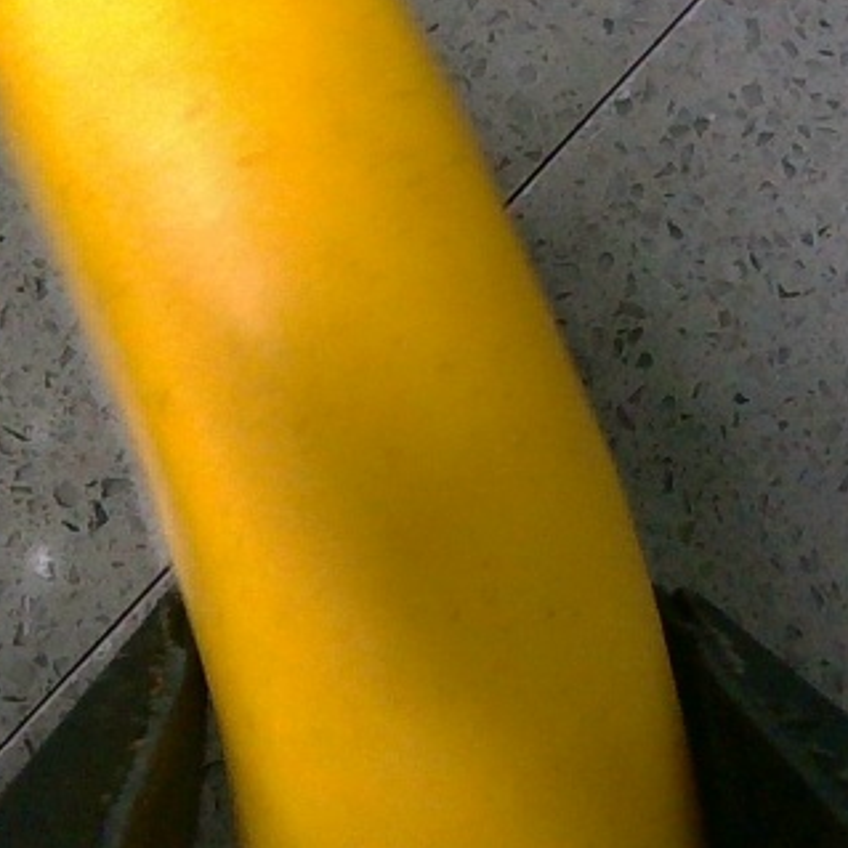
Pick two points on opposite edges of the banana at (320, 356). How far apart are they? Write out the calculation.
Physical size ≈ 3.5 cm
Endpoints: (125, 418), (539, 288)
Size in pixels = sqrt((539 - 125)^2 + (418 - 288)^2) = 434 px
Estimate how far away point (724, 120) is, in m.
0.140
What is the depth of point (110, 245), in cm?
8.1
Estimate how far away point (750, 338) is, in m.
0.136
